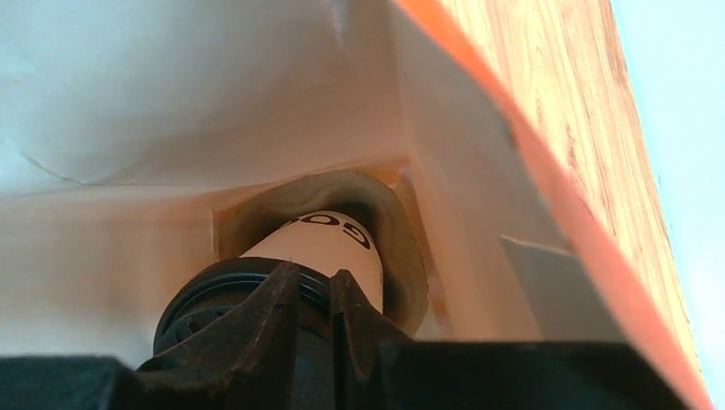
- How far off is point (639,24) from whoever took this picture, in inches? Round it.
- Approximately 22 inches.
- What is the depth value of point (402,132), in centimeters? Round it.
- Approximately 41 centimeters.
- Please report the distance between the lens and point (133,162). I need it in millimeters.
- Approximately 306 millimeters.
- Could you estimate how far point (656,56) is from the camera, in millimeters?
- Approximately 543 millimeters.
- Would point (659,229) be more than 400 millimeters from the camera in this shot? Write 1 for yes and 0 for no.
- 1
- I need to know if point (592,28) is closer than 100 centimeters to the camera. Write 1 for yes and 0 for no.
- 1
